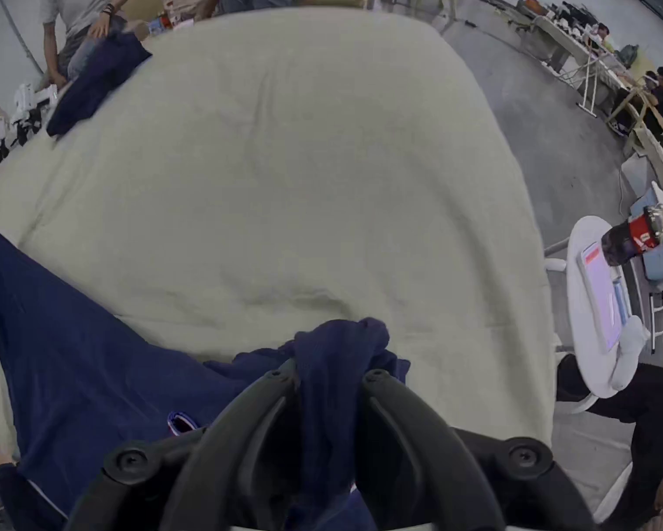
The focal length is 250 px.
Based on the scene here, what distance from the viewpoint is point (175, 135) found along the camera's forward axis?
0.250m

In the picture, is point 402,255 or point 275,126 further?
point 275,126

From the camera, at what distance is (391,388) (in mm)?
82

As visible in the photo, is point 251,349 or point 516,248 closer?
point 251,349

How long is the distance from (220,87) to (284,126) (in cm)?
15.3

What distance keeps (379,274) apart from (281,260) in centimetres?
8.4

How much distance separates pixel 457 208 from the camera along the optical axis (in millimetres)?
230

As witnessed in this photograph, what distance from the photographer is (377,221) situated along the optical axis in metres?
0.222

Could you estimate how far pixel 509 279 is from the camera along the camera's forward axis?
0.211 m

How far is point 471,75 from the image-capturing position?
12.59 inches

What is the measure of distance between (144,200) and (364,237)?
0.799 ft

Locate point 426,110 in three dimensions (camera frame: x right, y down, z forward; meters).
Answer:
(0.127, -0.204, 0.273)

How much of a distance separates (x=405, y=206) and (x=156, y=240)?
25.0 cm

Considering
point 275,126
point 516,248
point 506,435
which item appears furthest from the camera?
point 275,126

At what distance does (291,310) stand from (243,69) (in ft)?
1.229

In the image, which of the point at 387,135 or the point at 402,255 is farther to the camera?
the point at 387,135

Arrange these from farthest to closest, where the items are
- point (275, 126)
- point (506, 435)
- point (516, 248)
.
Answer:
point (275, 126) > point (516, 248) > point (506, 435)

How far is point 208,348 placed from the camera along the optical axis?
18.5 cm

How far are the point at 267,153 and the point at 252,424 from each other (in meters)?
0.249

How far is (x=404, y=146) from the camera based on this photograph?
25.1cm

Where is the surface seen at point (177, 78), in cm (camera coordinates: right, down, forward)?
(-26.7, -32.4, 29.5)

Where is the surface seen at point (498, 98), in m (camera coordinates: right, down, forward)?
(0.995, -0.970, 1.027)

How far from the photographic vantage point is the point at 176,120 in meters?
0.259
